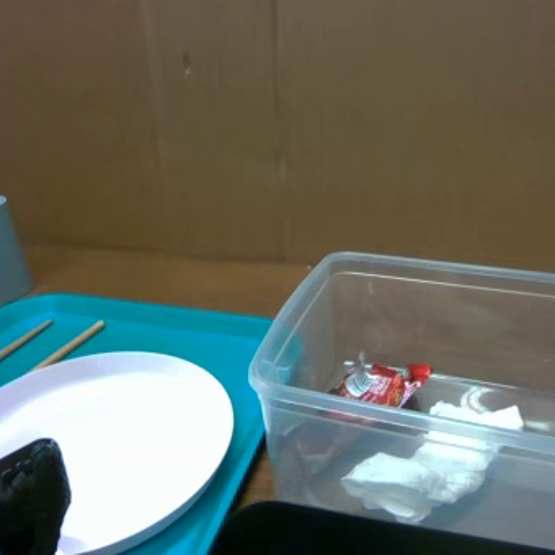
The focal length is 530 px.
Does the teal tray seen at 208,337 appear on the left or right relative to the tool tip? Left.
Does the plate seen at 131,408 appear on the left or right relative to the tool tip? Left.
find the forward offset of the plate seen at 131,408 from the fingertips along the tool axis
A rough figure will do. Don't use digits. Twenty-three centimetres.
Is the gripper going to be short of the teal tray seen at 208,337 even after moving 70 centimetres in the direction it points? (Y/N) N.
